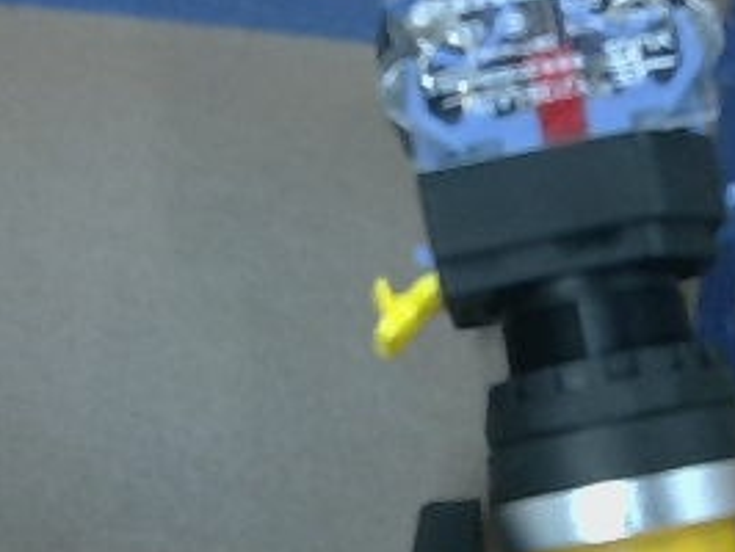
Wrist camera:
Let me know the depth of the surface at 114,266.
approximately 17.1 cm
Camera distance of the surface at 142,440?
approximately 16.9 cm
Which is closer to where the photo was taken from, the surface at 87,106 or the surface at 614,396?
the surface at 614,396
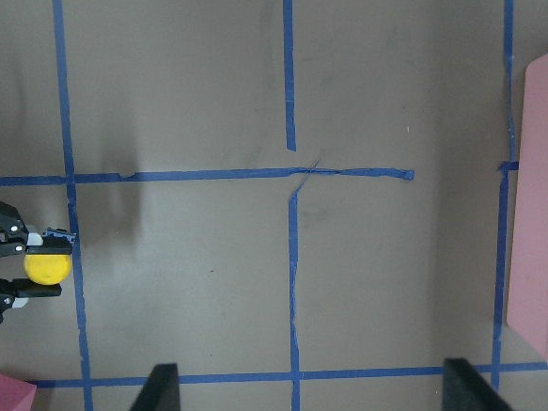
Let me know the depth of the surface at 211,272.
approximately 49.3 cm
Camera distance of the surface at 367,320?
approximately 50.2 cm
